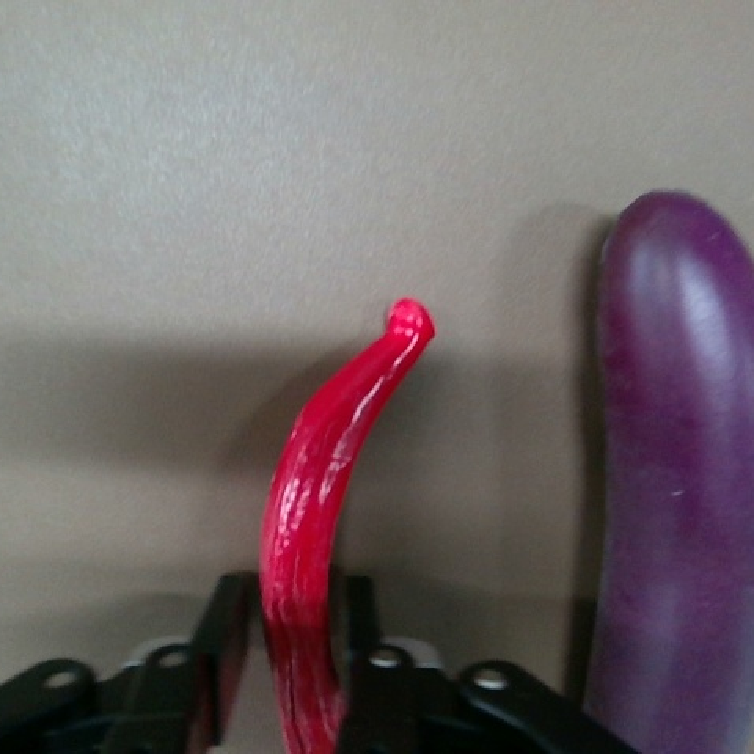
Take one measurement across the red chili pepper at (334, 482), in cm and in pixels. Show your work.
Actual size ≈ 9.0 cm
Edges: (280, 711), (367, 346)
Size in pixels = √((367 − 280)² + (711 − 346)²) = 375 px
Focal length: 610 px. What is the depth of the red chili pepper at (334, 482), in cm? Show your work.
Depth = focal length × actual size / size in pixels = 610 × 9.0 / 375 = 14.6 cm
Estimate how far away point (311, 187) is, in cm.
14.1
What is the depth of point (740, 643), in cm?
13.8
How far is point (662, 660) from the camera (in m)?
0.14
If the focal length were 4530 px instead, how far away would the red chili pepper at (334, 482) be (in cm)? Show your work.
Depth = focal length × actual size / size in pixels = 4530 × 9.0 / 375 = 108.7 cm
